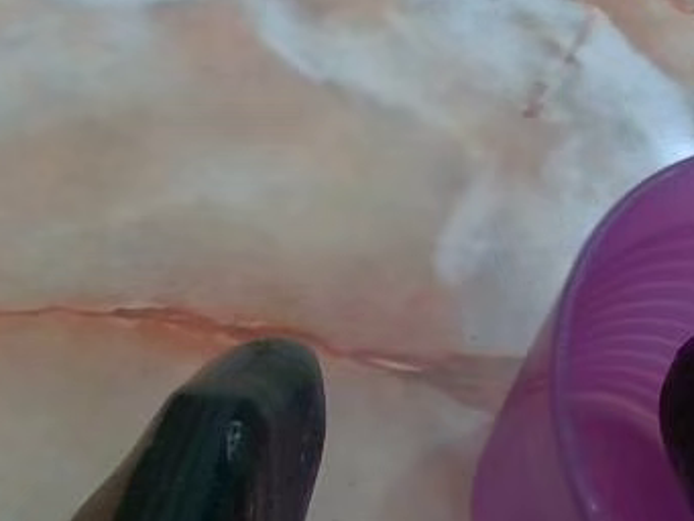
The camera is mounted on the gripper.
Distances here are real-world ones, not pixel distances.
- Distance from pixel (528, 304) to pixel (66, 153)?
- I'd say 111 millimeters.
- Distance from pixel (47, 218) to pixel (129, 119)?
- I'd say 32 millimeters.
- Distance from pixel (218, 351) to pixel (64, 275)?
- I'd say 37 millimeters.
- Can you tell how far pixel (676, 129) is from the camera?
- Somewhere near 221 millimeters.
